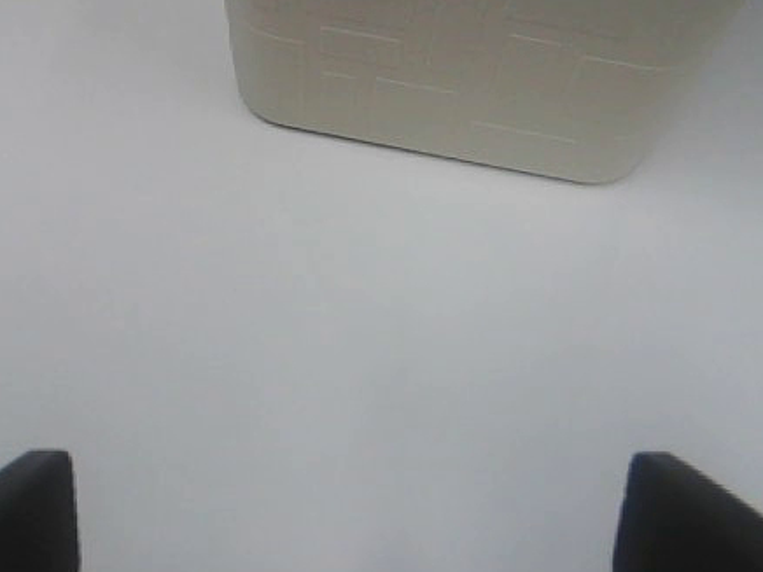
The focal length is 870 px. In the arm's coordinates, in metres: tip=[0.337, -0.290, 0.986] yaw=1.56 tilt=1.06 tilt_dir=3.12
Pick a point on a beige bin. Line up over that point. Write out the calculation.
Beige bin: at (489, 37)
Spot straight below the gripper: below the picture
Error right in the picture ≈ 0.056 m
Error up in the picture ≈ 0.219 m
Picture right, in the arm's axes = (cos(yaw), sin(yaw)) = (cos(1.56), sin(1.56)) = (0.011, 1.000)
Picture up, in the arm's axes = (-sin(yaw), cos(yaw)) = (-1.000, 0.011)
Move = error right × picture right + error up × picture up = 0.056 × (0.011, 1.000) + 0.219 × (-1.000, 0.011) = (-0.218, 0.058) m
Goal = tip + move = (0.337, -0.290) + (-0.218, 0.058) = (0.119, -0.232) m
Length of the move = √((-0.218)² + 0.058²) = 0.226 m
Already lined up (within 0.02 m)? 0.226 ≥ 0.02, so no
